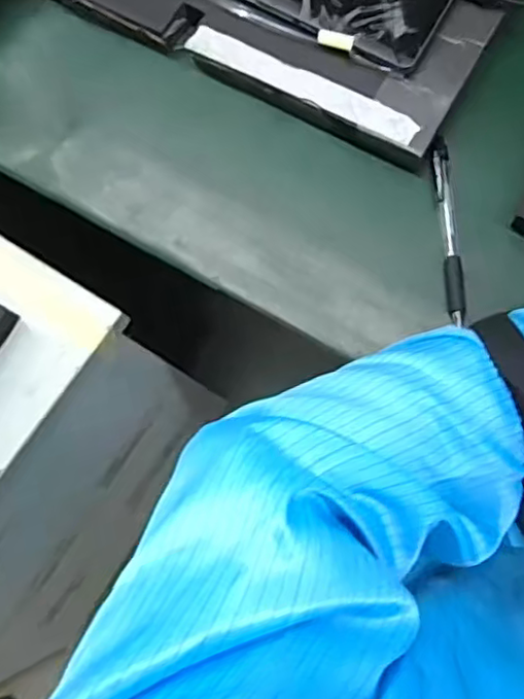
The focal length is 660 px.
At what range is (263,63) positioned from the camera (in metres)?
0.44

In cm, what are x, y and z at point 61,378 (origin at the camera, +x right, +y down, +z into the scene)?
(-15.3, 1.5, 57.8)

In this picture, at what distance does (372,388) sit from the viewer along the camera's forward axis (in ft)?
0.97

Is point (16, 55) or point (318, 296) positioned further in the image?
point (16, 55)

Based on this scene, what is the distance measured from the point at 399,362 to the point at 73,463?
0.49 m

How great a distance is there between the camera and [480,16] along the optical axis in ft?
1.37

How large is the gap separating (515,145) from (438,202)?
0.08 metres

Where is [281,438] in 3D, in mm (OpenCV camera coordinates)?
(11, 32, 271)

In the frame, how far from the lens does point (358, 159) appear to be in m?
0.45

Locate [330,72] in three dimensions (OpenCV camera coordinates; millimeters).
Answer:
(48, -192, 427)

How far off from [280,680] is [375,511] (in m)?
0.08

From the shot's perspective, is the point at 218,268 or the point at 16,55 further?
the point at 16,55

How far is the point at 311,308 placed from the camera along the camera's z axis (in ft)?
1.41

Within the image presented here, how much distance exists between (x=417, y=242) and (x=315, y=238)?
0.228 feet

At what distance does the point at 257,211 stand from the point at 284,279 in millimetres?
54

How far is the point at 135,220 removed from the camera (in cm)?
45.4

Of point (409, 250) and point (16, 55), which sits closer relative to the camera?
point (409, 250)

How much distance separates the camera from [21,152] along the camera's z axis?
47.7cm

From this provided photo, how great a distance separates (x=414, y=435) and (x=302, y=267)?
18.5cm

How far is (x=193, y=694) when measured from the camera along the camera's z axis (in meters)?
0.21

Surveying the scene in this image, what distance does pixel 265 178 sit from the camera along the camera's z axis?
459mm
